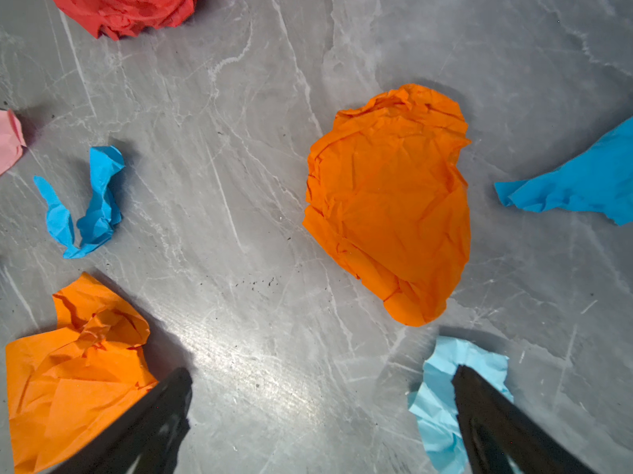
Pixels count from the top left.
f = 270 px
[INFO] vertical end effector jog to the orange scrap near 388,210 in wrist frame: 0.033 m up
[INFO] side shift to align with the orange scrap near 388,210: 0.036 m right
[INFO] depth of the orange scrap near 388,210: 0.140 m
